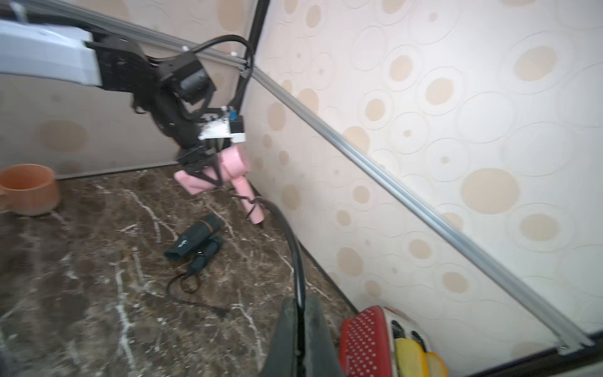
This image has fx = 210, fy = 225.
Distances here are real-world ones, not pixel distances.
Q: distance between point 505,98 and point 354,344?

26.0 inches

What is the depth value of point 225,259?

26.7 inches

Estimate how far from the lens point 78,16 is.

19.3 inches

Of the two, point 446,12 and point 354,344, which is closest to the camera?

point 446,12

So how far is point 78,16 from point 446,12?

33.4 inches

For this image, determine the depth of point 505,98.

17.7 inches

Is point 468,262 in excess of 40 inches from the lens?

no

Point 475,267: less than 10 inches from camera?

no

